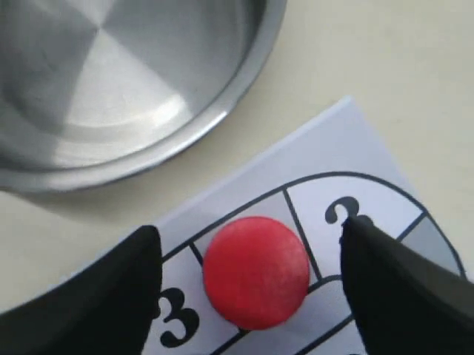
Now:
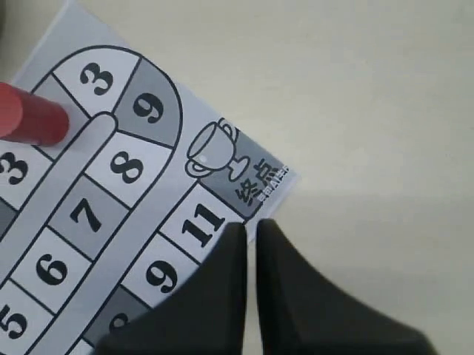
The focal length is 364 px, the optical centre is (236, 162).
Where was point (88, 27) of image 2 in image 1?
[357, 142]
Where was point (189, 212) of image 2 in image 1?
out of view
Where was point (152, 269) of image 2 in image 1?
out of view
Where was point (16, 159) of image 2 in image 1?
[186, 304]
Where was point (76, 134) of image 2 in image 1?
hidden
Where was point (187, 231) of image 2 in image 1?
out of view
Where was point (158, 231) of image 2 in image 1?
out of view
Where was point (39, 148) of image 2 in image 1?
hidden
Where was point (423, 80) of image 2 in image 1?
out of view
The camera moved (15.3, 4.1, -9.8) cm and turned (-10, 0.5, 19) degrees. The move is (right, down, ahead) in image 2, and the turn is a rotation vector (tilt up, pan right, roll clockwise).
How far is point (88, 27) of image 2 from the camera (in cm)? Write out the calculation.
Match in image 1: (357, 142)
Lens distortion: small
Without the rotation = (357, 142) rotated by (10, -0.5, -19) degrees = (333, 39)
Shift in x = 333 - 88 = 245 px
Pixels from centre = 333 - 236 = 97 px
Depth = (focal length × move right - pixels from centre × move ahead) / shift = (364 × 15.3 - 97 × (-9.8)) / 245 = (5569.2 - (-950.6)) / 245 = 6519.8 / 245 = 26.6 cm
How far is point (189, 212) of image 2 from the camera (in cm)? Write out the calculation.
Match in image 1: out of view, so can't triangulate
Estimated depth ≈ 26.4 cm
